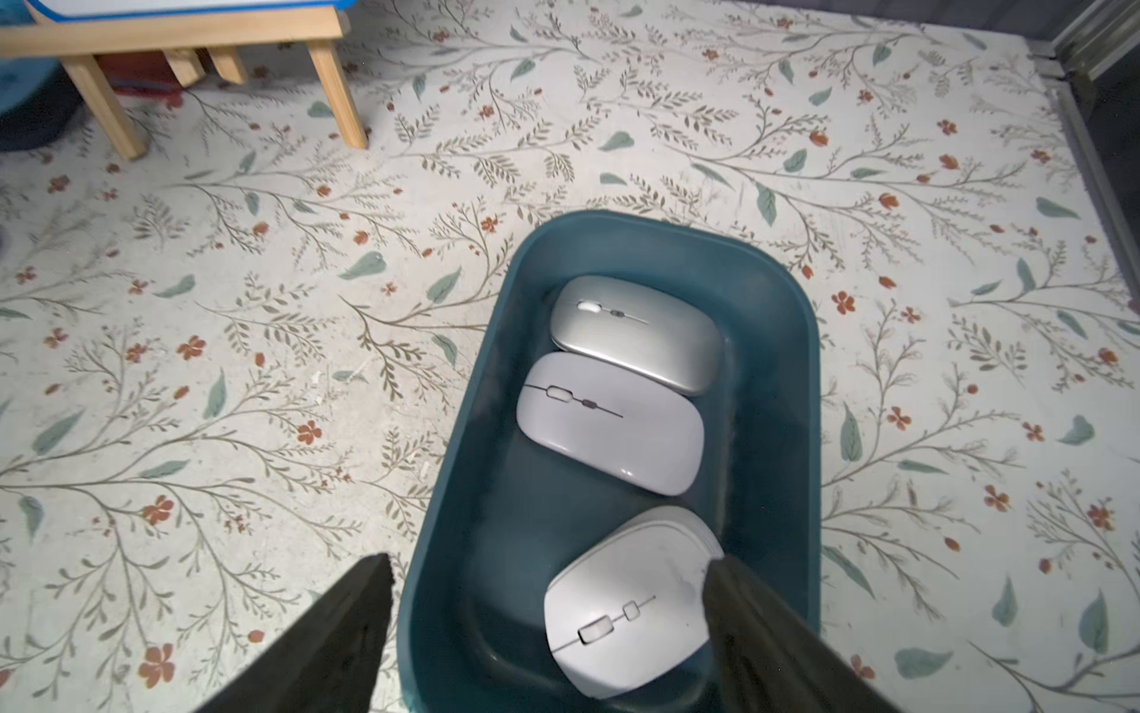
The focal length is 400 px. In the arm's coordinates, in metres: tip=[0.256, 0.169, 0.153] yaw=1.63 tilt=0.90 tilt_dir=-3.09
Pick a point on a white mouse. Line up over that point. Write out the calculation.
White mouse: at (623, 610)
Where the gripper would land: (553, 560)
Offset right in the image ≈ 0.033 m
Offset up in the image ≈ -0.019 m
Image right, in the arm's axes = (cos(yaw), sin(yaw)) = (cos(1.63), sin(1.63)) = (-0.059, 0.998)
Image up, in the arm's axes = (-sin(yaw), cos(yaw)) = (-0.998, -0.059)
Move = offset right · image right + offset up · image up = 0.033 · (-0.059, 0.998) + (-0.019) · (-0.998, -0.059) = (0.017, 0.034) m
Target = tip + move = (0.256, 0.169) + (0.017, 0.034) = (0.273, 0.203) m
Length of the move = √(0.017² + 0.034²) = 0.038 m
Already lined up (within 0.02 m)? 0.038 ≥ 0.02, so no
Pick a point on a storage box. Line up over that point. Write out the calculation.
Storage box: at (794, 383)
Where the gripper would land: (553, 560)
Offset right in the image ≈ 0.125 m
Offset up in the image ≈ 0.079 m
Image right, in the arm's axes = (cos(yaw), sin(yaw)) = (cos(1.63), sin(1.63)) = (-0.059, 0.998)
Image up, in the arm's axes = (-sin(yaw), cos(yaw)) = (-0.998, -0.059)
Move = offset right · image right + offset up · image up = 0.125 · (-0.059, 0.998) + 0.079 · (-0.998, -0.059) = (-0.086, 0.120) m
Target = tip + move = (0.256, 0.169) + (-0.086, 0.120) = (0.170, 0.289) m
Length of the move = √((-0.086)² + 0.120²) = 0.148 m
Already lined up (within 0.02 m)? 0.148 ≥ 0.02, so no
